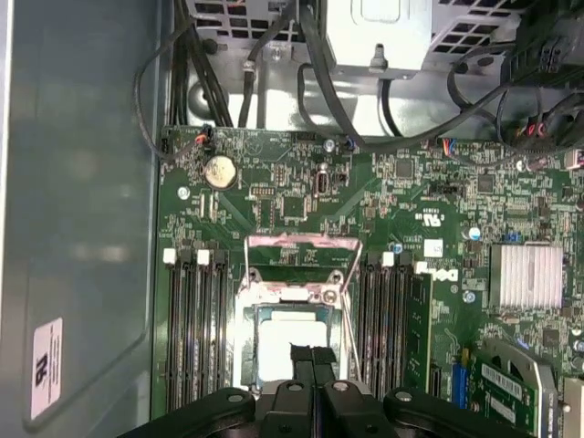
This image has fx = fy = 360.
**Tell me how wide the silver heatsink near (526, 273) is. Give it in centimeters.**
4.9

